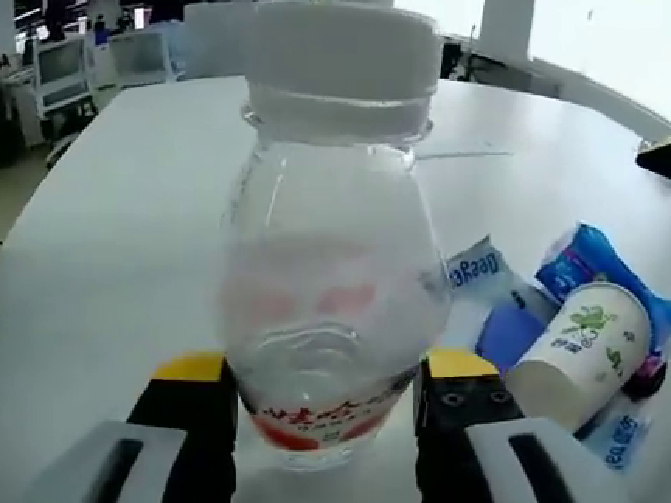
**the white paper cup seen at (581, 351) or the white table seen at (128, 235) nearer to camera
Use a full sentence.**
Of the white paper cup seen at (581, 351) and the white table seen at (128, 235), the shallower in depth is the white paper cup.

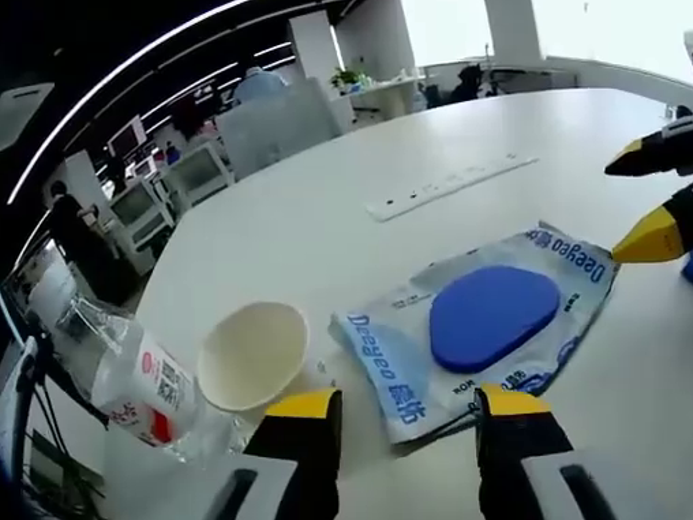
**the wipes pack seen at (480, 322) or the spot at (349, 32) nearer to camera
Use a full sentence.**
Of the wipes pack seen at (480, 322) and the spot at (349, 32), the shallower in depth is the wipes pack seen at (480, 322).

